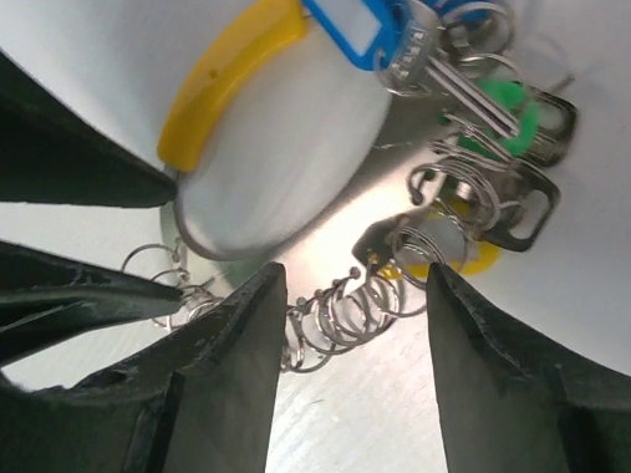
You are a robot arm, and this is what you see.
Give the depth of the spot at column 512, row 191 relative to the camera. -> It's 144 millimeters away.
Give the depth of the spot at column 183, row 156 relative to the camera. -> It's 195 millimeters away.
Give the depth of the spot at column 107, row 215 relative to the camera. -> It's 228 millimeters away.
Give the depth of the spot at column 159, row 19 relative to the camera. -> It's 197 millimeters away.
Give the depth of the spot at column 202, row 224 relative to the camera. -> It's 205 millimeters away.
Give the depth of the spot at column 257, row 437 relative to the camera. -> It's 110 millimeters away.
